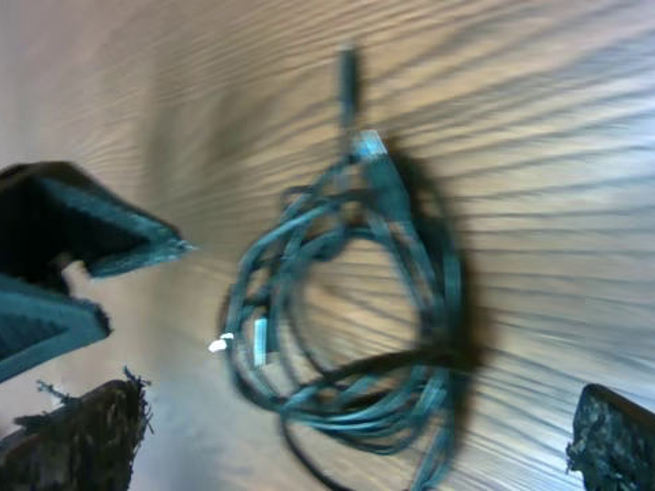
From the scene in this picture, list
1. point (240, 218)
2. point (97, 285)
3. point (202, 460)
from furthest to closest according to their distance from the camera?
point (97, 285), point (202, 460), point (240, 218)

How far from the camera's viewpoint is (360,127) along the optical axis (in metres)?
0.215

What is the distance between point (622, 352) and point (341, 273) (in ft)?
0.447

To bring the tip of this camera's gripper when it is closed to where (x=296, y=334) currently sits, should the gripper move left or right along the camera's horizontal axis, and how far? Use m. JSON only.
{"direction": "left", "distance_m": 0.026}

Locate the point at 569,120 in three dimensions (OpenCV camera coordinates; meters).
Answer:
(0.082, -0.042, 0.143)

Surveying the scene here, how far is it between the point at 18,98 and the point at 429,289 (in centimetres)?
88.9

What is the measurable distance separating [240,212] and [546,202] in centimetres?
20.7

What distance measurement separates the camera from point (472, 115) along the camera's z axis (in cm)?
17.0

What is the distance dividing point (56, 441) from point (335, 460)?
224mm

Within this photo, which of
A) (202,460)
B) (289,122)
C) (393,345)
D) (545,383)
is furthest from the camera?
(202,460)

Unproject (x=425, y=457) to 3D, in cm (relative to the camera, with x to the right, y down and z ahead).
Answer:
(4.8, 10.4, 21.3)

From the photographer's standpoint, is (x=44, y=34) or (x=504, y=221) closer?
(x=504, y=221)

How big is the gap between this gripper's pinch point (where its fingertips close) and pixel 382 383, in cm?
12.7

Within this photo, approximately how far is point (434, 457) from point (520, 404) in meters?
0.058

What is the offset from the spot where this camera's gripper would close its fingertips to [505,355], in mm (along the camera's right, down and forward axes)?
(64, 10, 78)

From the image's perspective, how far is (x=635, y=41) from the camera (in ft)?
0.414

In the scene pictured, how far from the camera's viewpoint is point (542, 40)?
14.7 cm

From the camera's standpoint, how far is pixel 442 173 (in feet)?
0.603

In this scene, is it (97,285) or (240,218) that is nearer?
(240,218)

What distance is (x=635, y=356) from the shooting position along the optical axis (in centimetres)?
13.8

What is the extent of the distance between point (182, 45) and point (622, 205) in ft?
1.049

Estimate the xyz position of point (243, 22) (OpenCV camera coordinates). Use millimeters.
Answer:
(-51, -138, 276)

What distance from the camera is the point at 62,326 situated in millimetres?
186

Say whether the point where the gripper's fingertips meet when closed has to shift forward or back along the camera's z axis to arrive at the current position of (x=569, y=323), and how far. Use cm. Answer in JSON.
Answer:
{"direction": "forward", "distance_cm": 5.8}

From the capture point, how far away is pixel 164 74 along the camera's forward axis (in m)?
0.368

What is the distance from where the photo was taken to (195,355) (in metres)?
0.396

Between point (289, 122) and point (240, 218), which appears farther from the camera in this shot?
point (240, 218)
